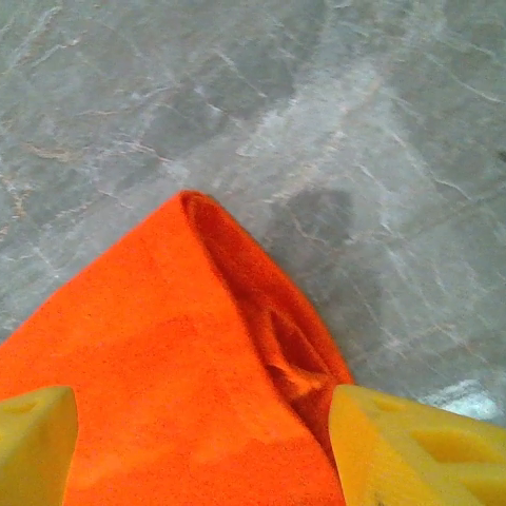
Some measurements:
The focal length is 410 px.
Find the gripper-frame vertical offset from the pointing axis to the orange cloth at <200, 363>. 1.3 inches down
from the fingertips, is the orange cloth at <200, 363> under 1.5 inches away No
